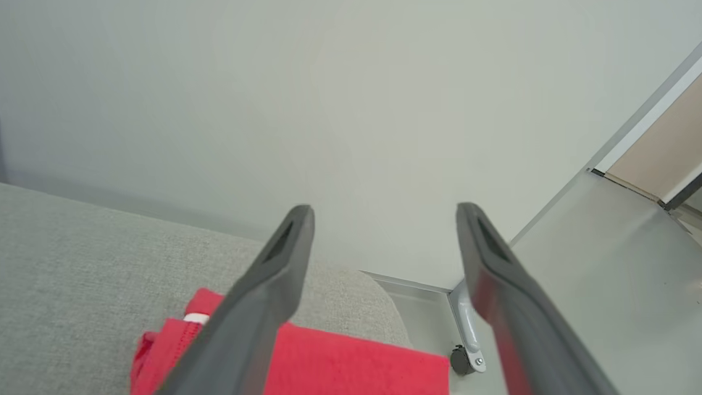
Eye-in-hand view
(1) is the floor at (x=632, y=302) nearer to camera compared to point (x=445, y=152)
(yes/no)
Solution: No
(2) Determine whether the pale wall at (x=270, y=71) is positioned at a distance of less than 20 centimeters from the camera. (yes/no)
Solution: No
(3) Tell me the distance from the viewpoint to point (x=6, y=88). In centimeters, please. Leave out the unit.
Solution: 50.4
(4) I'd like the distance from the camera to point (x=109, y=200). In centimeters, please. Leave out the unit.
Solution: 63.4
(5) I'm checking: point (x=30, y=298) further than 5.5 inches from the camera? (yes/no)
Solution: Yes
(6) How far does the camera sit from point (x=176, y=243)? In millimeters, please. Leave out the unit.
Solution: 329
